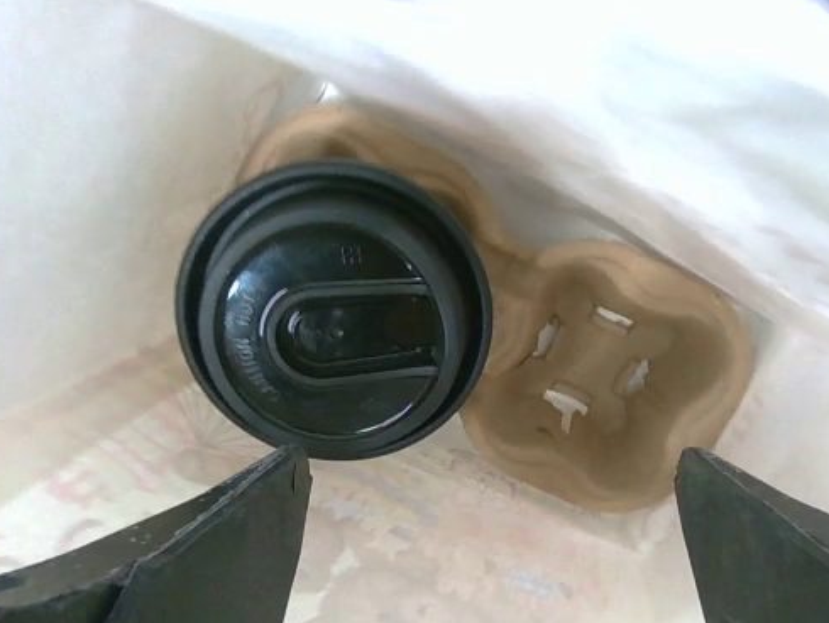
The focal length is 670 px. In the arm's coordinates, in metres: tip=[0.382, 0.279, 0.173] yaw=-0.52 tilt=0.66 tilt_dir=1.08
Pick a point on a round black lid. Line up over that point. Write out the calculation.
Round black lid: at (335, 302)
Going straight down, the gripper lands at: (503, 344)
Error right in the picture ≈ -0.044 m
Error up in the picture ≈ 0.031 m
Picture right, in the arm's axes = (cos(yaw), sin(yaw)) = (cos(-0.52), sin(-0.52)) = (0.868, -0.497)
Picture up, in the arm's axes = (-sin(yaw), cos(yaw)) = (0.497, 0.868)
Move = error right × picture right + error up × picture up = -0.044 × (0.868, -0.497) + 0.031 × (0.497, 0.868) = (-0.023, 0.049) m
Goal = tip + move = (0.382, 0.279) + (-0.023, 0.049) = (0.359, 0.328) m
Distance to move = √((-0.023)² + 0.049²) = 0.054 m
Already lined up (within 0.02 m)? 0.054 ≥ 0.02, so no
